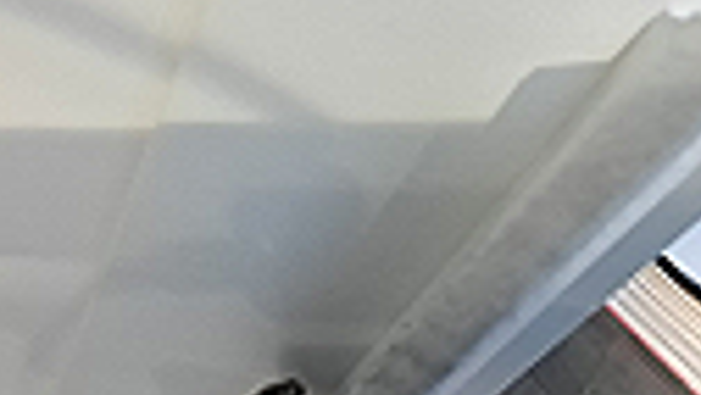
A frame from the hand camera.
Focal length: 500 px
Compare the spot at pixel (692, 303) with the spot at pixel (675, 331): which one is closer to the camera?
spot at pixel (675, 331)
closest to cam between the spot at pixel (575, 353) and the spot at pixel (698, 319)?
spot at pixel (575, 353)
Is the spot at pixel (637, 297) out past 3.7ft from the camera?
Yes
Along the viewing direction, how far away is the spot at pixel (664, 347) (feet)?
7.8
